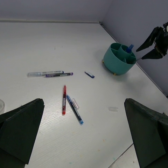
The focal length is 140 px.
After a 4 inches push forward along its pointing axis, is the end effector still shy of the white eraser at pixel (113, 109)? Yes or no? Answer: yes
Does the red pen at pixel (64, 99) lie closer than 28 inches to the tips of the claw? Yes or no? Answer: yes
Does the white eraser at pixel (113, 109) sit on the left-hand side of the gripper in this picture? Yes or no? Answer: no
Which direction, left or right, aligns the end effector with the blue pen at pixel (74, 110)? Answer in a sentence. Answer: To center on the blue pen at pixel (74, 110), the arm must translate left.
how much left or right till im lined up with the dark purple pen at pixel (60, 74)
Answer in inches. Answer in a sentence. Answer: The horizontal offset in the image from the tool tip to the dark purple pen at pixel (60, 74) is 4.2 inches left.
